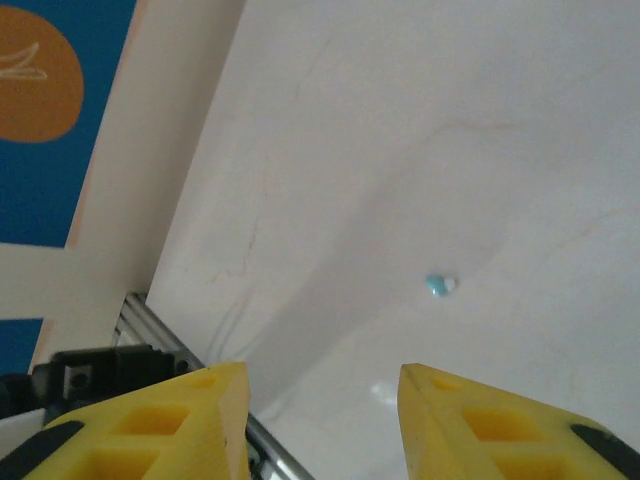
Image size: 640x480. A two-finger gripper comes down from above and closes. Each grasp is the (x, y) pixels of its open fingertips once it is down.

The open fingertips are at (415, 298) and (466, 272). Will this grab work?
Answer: Yes

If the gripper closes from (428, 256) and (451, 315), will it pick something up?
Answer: Yes

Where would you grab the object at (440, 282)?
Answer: [[422, 292], [456, 276]]

